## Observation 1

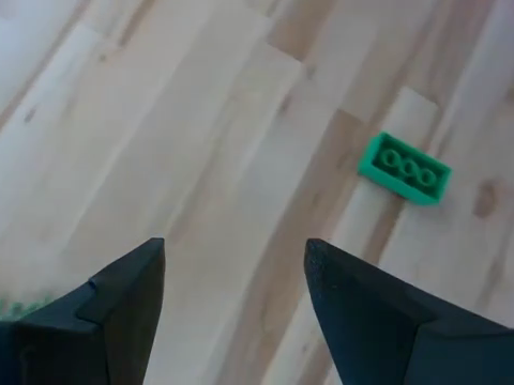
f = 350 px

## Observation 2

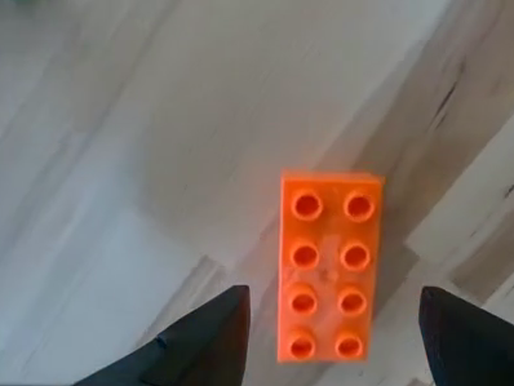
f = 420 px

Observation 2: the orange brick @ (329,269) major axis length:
6 centimeters
